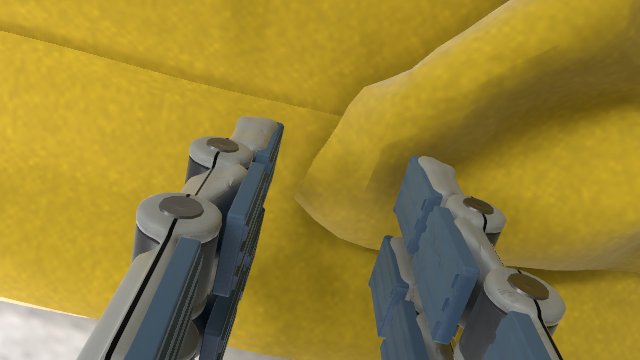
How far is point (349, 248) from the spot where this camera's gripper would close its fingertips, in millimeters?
52

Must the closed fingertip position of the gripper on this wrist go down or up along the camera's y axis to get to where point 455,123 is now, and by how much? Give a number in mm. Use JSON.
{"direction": "up", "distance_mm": 34}

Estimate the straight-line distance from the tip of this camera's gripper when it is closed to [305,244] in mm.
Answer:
51

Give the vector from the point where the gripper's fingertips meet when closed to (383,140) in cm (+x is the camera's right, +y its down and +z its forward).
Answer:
(1.7, -2.9, 1.7)

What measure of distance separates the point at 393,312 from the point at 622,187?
0.089m

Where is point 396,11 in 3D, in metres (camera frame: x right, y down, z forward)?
(0.025, -0.054, 0.172)

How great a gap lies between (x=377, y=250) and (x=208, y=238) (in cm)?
11.6

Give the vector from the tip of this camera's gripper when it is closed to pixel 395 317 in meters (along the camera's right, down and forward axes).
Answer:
(0.017, 0.019, -0.011)

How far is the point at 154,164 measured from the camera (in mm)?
188

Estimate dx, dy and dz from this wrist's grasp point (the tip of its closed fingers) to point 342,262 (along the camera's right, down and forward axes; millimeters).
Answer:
(6, 14, 50)

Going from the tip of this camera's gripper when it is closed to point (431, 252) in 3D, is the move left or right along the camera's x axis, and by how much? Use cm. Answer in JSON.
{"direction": "right", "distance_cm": 2.3}

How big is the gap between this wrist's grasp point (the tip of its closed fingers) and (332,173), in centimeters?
3.4

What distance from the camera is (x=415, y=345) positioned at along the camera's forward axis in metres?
0.122

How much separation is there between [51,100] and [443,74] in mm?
129

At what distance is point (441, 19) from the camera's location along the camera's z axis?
173mm

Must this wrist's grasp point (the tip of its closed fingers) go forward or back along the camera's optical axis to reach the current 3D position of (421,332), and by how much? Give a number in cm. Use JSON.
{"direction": "back", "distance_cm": 2.0}

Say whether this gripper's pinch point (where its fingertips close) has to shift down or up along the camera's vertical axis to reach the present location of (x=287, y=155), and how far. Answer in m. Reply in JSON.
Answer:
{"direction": "up", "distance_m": 0.025}

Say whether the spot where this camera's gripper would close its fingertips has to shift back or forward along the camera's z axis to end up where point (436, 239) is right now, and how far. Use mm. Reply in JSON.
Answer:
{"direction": "back", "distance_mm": 29}

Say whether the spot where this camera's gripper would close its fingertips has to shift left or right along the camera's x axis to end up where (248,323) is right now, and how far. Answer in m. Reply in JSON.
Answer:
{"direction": "left", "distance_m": 0.028}

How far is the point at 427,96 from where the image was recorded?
0.158 meters
